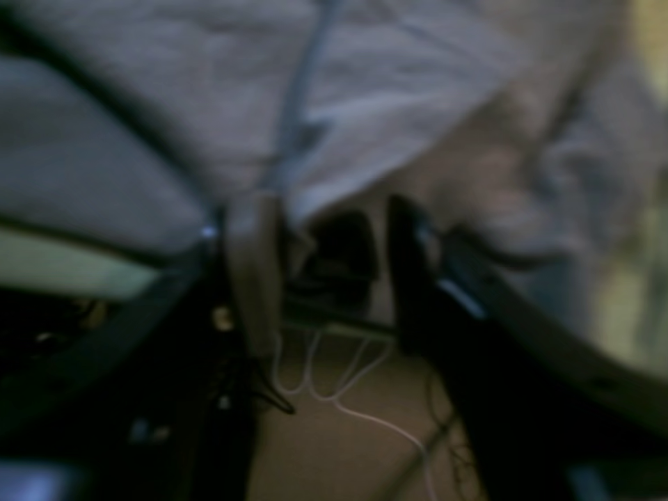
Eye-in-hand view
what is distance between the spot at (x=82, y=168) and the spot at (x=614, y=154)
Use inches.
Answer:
~7.6 in
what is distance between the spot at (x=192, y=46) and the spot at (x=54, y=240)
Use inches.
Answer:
~3.5 in
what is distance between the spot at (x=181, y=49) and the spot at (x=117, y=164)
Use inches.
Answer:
~1.9 in
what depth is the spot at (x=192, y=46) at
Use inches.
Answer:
~5.5 in
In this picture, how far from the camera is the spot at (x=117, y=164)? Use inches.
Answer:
~5.7 in
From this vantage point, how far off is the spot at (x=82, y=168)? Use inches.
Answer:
~5.6 in
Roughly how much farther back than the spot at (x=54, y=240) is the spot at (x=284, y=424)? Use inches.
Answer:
~24.3 in
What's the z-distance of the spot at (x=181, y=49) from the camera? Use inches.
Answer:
~5.5 in
